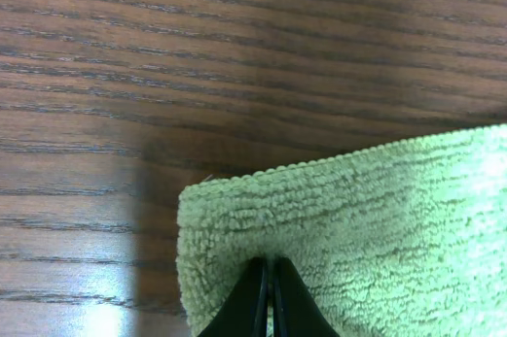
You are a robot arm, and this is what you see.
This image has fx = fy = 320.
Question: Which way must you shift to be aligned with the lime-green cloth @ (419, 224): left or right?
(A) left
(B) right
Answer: B

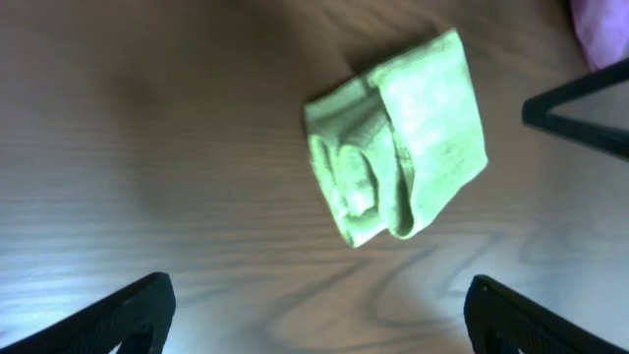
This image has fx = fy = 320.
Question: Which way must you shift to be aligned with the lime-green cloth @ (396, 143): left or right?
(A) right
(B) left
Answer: A

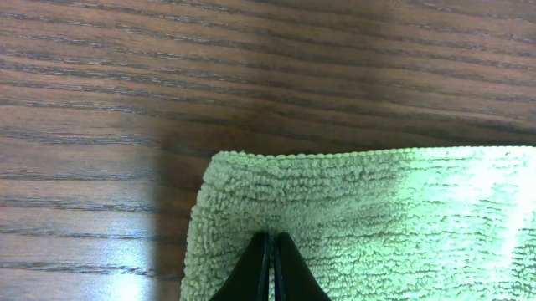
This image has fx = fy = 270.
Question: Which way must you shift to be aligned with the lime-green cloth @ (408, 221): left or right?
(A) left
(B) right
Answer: B

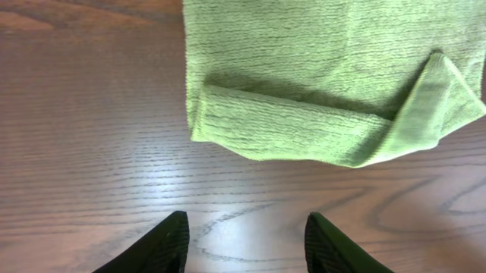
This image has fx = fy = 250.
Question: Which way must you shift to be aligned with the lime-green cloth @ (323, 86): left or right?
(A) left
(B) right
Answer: B

